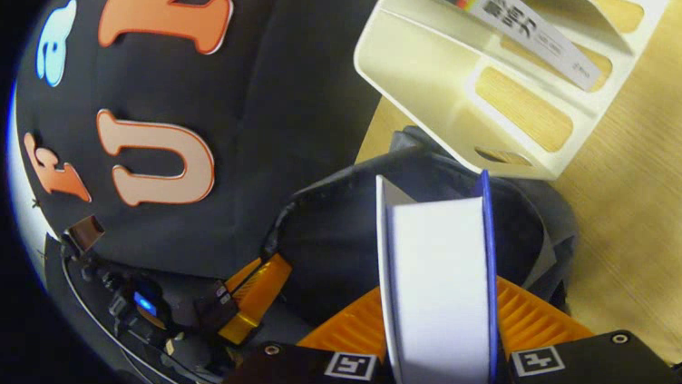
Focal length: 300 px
The camera depth at the point at (652, 231) is 138 mm.
Of the point at (326, 118) and the point at (478, 225), the one farther from the camera is the point at (326, 118).
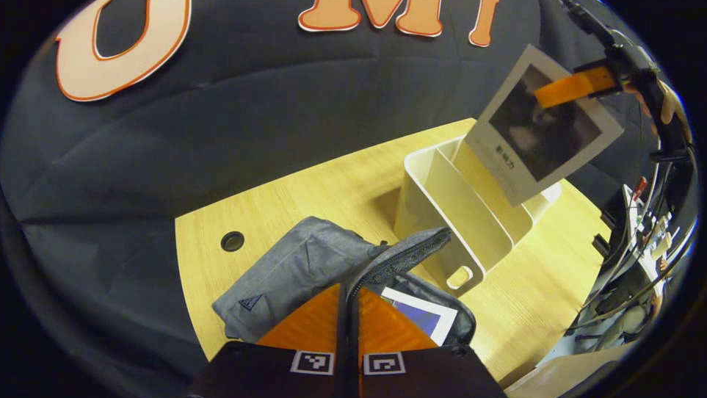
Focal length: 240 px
The camera depth at the point at (297, 158) is 571 mm.
Of the point at (434, 42) and the point at (217, 77), the one farther from the camera is the point at (434, 42).
